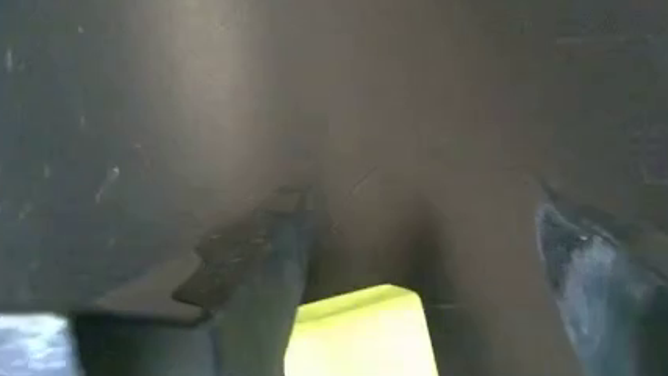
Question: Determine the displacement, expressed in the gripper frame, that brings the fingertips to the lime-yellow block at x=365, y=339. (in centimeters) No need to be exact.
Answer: Left 1 centimeter / down 2 centimeters / back 1 centimeter.

